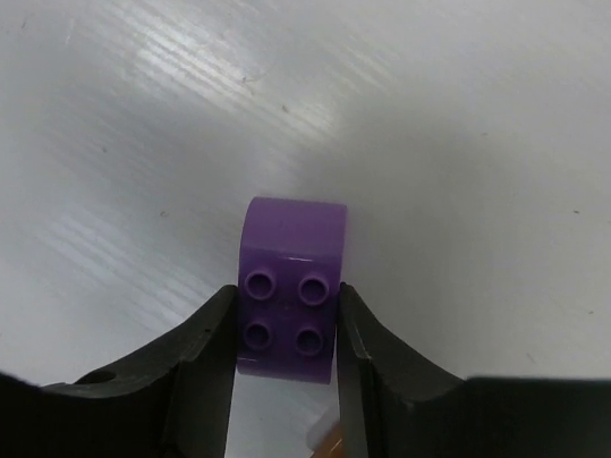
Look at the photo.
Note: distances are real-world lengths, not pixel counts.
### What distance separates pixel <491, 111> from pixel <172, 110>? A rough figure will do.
10 cm.

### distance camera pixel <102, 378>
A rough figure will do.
7 cm.

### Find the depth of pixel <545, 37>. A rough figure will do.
14 cm.

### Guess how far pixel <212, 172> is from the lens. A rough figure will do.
15 cm.

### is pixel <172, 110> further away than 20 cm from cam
No.

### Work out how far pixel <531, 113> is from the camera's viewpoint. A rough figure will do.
14 cm.

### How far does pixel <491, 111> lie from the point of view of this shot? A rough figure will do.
14 cm.

